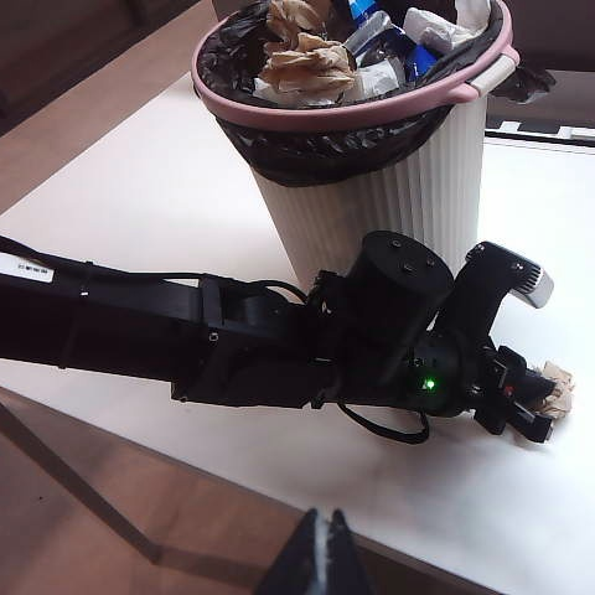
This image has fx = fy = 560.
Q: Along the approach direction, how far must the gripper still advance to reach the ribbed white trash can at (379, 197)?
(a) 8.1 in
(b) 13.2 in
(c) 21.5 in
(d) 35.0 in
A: b
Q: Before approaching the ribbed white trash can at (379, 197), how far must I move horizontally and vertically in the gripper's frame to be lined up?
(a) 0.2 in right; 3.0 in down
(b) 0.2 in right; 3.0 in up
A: a
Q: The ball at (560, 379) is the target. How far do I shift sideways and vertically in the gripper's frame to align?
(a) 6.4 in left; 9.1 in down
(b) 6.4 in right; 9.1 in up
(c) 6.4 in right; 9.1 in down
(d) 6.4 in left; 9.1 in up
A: c
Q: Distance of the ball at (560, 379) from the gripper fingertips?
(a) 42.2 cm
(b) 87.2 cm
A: a
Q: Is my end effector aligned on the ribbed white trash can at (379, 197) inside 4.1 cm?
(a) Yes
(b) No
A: b
